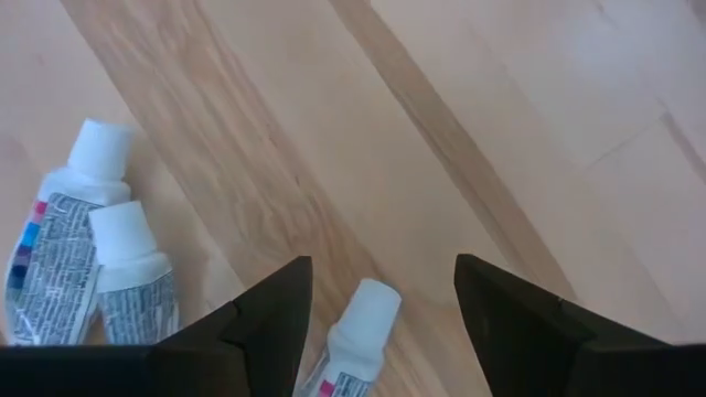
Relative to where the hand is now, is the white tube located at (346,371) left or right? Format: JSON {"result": "left"}
